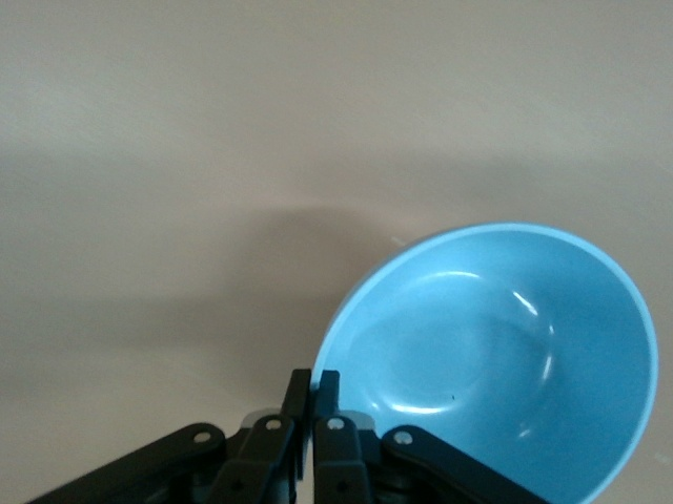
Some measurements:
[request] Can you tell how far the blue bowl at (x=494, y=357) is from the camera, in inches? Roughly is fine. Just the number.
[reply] 7
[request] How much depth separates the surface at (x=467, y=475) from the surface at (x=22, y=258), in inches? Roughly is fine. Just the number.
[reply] 5
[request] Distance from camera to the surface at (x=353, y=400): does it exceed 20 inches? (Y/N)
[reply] N
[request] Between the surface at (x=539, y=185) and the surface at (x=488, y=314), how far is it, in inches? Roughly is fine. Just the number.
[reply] 5
